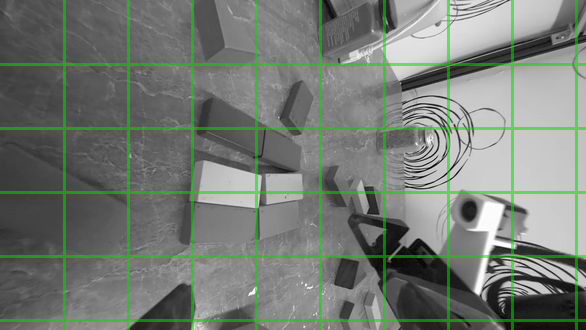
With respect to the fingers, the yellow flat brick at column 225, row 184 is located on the left.
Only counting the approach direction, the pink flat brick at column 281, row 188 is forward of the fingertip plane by 13.5 cm.
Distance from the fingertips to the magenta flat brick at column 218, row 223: 9.7 cm.
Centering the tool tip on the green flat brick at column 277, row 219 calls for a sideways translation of 1.7 cm left.
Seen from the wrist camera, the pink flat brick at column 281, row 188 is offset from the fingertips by 1.3 cm left.
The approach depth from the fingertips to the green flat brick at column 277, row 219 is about 11.6 cm.
